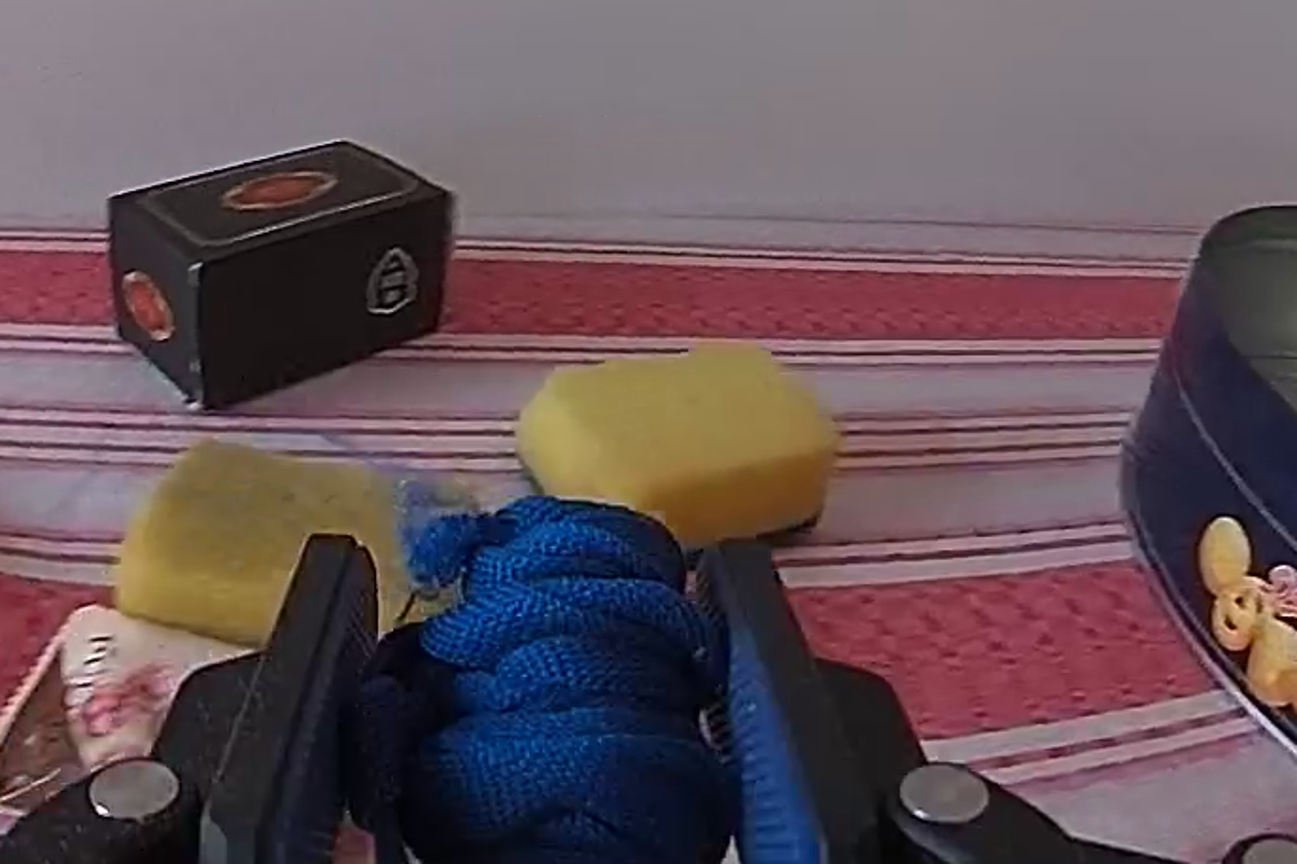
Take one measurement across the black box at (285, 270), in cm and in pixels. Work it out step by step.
Real size ≈ 6.5 cm
Opposite edges: (259, 162), (311, 378)
Apparent size = √((311 − 259)² + (378 − 162)²) = 222 px
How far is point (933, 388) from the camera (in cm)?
35.0
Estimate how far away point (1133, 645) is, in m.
0.246
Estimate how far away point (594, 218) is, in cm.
44.7
